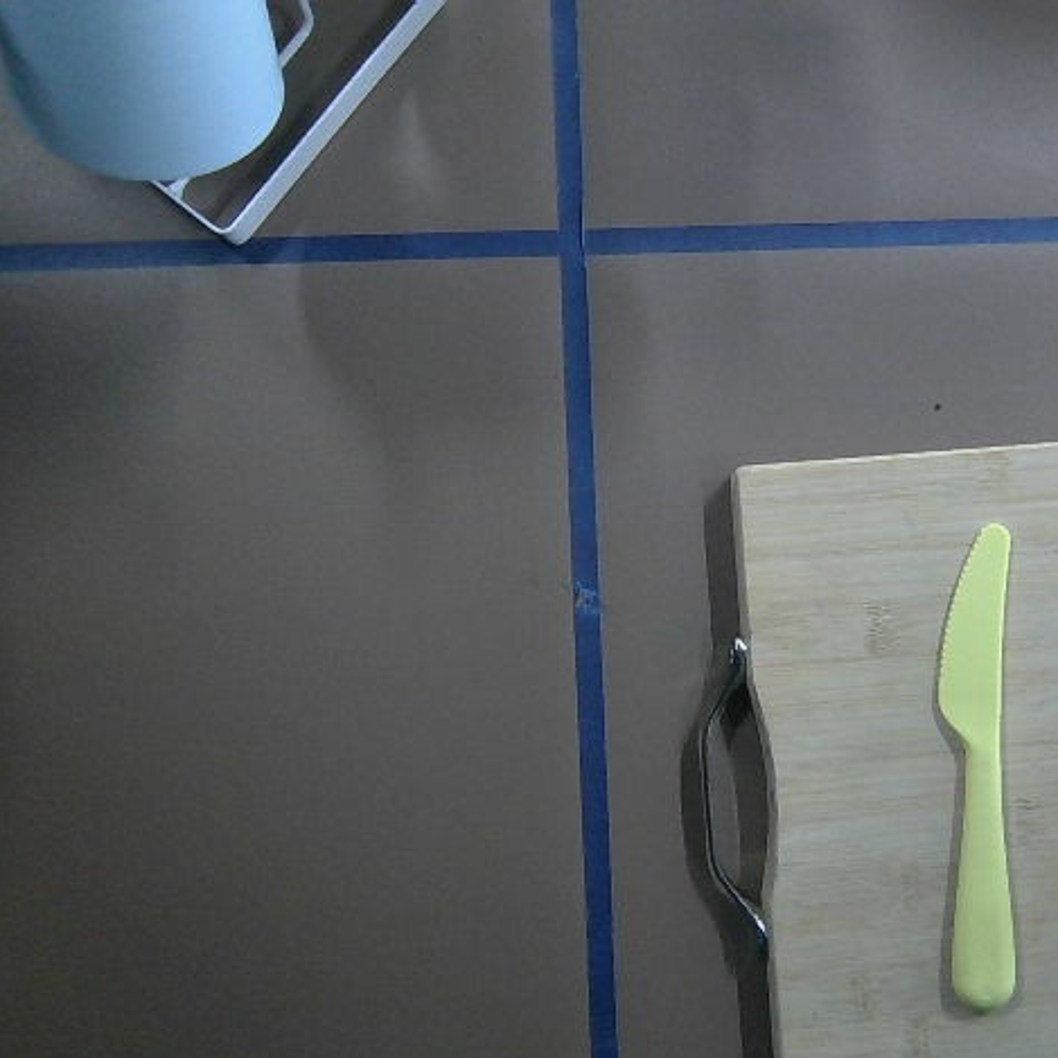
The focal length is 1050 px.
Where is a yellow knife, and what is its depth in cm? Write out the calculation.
Location: (971, 655)
Edges: (973, 542), (978, 1007)
Span in the image = sqrt((978 - 973)^2 + (1007 - 542)^2) = 465 px
Actual span: about 16.6 cm
Depth = focal length * actual span / span in the image = 1050 * 16.6 / 465 = 37.5 cm
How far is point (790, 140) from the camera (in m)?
0.40
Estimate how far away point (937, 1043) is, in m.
0.38
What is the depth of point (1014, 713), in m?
0.38
